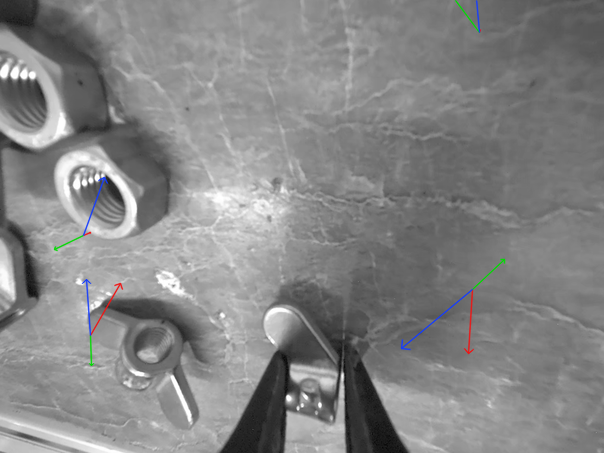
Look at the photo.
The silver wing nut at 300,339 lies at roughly 0.09 meters from the camera.
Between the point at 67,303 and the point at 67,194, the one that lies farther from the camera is the point at 67,303.
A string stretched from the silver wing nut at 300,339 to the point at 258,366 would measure 0.03 meters.
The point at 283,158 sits 0.07 meters from the camera.
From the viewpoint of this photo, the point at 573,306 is 0.07 meters away.
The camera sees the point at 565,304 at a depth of 0.07 meters.
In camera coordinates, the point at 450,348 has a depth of 0.09 meters.
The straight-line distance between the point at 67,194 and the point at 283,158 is 0.06 meters.
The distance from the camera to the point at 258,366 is 0.11 meters.
